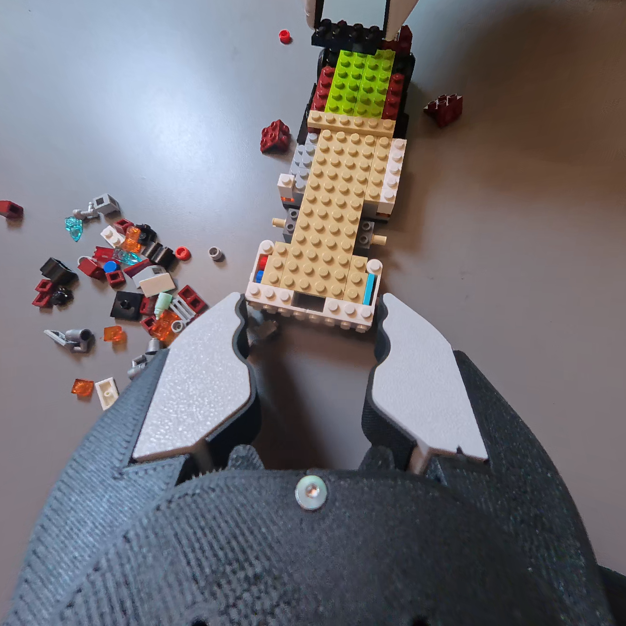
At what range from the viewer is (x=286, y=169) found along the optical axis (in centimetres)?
17.0

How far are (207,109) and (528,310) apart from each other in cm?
24.0

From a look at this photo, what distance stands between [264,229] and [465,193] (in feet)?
0.40

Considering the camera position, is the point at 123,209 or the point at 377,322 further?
the point at 123,209

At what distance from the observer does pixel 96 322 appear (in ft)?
0.51

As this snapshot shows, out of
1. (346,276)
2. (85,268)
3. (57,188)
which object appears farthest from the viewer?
(57,188)

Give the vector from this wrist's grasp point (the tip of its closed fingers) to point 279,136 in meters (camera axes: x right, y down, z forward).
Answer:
(-0.021, -0.103, 0.022)

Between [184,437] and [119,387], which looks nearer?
[184,437]

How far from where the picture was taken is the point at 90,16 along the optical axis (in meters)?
0.21

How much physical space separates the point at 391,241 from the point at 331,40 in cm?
10.1

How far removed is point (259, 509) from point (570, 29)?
1.032ft

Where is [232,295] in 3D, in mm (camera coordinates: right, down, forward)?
(-37, -8, 119)

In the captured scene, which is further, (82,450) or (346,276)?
(346,276)

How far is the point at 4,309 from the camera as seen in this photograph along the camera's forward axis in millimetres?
162

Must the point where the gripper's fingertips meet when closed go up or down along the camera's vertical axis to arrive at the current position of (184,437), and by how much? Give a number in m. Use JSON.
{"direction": "down", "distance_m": 0.039}

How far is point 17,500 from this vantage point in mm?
138

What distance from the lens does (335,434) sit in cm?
13.4

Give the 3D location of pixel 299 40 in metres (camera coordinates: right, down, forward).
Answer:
(-0.010, -0.198, 0.191)

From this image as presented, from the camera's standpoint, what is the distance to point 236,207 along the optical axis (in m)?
0.17

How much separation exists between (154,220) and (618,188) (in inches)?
10.91

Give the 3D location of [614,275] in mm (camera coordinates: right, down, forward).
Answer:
(161, -20, 140)

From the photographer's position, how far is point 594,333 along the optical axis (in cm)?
13.5

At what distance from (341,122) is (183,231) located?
11.3 cm

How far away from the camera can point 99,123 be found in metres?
0.19

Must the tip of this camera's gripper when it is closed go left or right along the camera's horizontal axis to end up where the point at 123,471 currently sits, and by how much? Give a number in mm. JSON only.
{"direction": "left", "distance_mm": 40}

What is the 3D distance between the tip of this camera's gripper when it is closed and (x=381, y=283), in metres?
0.04

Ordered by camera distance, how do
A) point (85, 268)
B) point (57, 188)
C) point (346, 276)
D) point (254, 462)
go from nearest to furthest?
1. point (254, 462)
2. point (346, 276)
3. point (85, 268)
4. point (57, 188)
